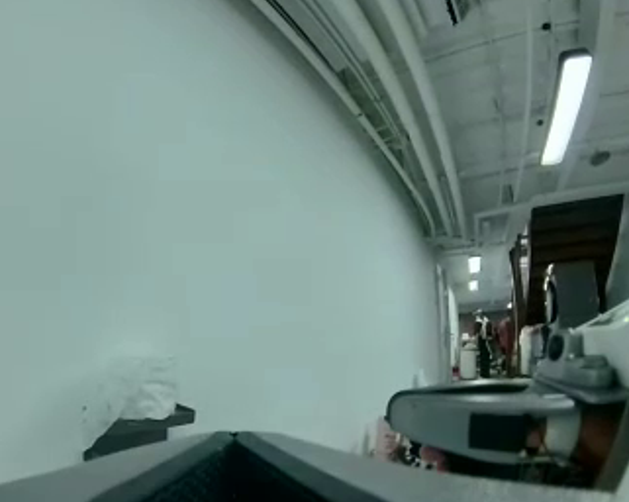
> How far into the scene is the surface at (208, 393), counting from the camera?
58 centimetres
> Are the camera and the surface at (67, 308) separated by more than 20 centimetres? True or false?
true
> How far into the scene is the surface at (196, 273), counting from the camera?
61 centimetres
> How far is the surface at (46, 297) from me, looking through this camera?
32 centimetres
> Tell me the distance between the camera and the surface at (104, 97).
47 centimetres
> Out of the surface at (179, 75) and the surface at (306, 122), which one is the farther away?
the surface at (306, 122)
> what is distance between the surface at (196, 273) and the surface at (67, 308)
29 centimetres
